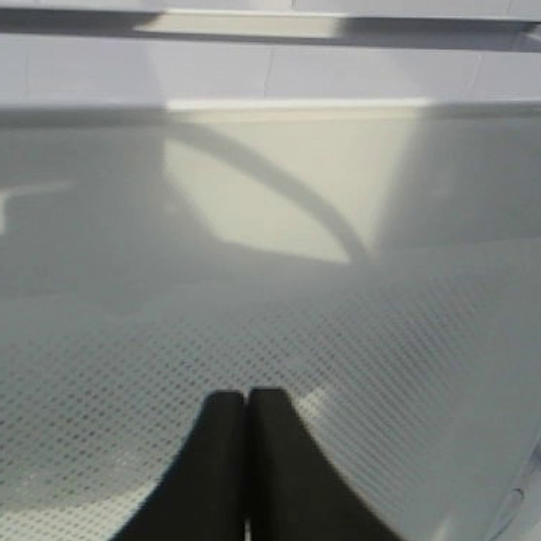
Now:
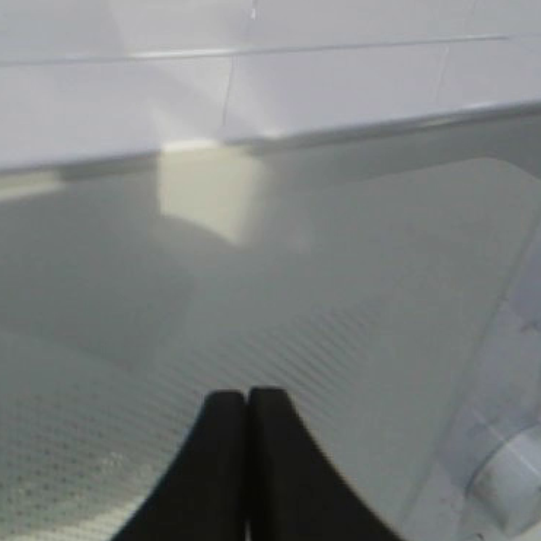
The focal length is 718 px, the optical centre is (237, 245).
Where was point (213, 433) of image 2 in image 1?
on the gripper
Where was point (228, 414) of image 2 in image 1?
on the gripper
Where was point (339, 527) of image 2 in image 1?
on the gripper
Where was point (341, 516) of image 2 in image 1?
on the gripper
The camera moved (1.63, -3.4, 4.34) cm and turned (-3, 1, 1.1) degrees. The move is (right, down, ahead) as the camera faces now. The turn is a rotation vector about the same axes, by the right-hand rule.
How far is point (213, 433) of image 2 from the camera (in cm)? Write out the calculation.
In image 1: it moves with the camera, so can't triangulate
Depth by eye ≈ 9.9 cm
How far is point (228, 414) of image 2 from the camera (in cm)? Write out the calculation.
In image 1: it moves with the camera, so can't triangulate
Depth by eye ≈ 10.5 cm
